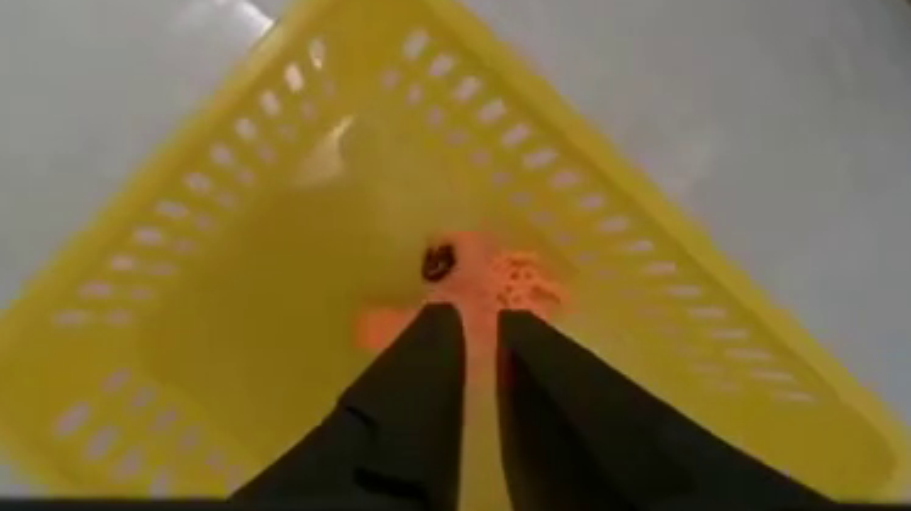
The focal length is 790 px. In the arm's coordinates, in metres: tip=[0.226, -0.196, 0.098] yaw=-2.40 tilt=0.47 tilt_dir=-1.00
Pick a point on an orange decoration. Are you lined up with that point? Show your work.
Orange decoration: at (459, 273)
Going straight down, the gripper lands at: (407, 316)
Error right in the image ≈ 0.012 m
Error up in the image ≈ 0.010 m
Image right, in the arm's axes = (cos(yaw), sin(yaw)) = (cos(-2.40), sin(-2.40)) = (-0.737, -0.675)
Image up, in the arm's axes = (-sin(yaw), cos(yaw)) = (0.675, -0.737)
Move = error right · image right + error up · image up = 0.012 · (-0.737, -0.675) + 0.010 · (0.675, -0.737) = (-0.002, -0.015) m
Target = tip + move = (0.226, -0.196) + (-0.002, -0.015) = (0.224, -0.211) m
Length of the move = √((-0.002)² + (-0.015)²) = 0.015 m
Lined up (within 0.02 m)? 0.015 < 0.02, so yes
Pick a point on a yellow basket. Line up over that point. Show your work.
Yellow basket: at (205, 312)
Going straight down, the gripper lands at: (407, 316)
Error right in the image ≈ -0.052 m
Error up in the image ≈ 0.001 m
Image right, in the arm's axes = (cos(yaw), sin(yaw)) = (cos(-2.40), sin(-2.40)) = (-0.737, -0.675)
Image up, in the arm's axes = (-sin(yaw), cos(yaw)) = (0.675, -0.737)
Move = error right · image right + error up · image up = -0.052 · (-0.737, -0.675) + 0.001 · (0.675, -0.737) = (0.039, 0.034) m
Target = tip + move = (0.226, -0.196) + (0.039, 0.034) = (0.265, -0.162) m
Length of the move = √(0.039² + 0.034²) = 0.052 m
Lined up already (within 0.02 m)? 0.052 ≥ 0.02, so no
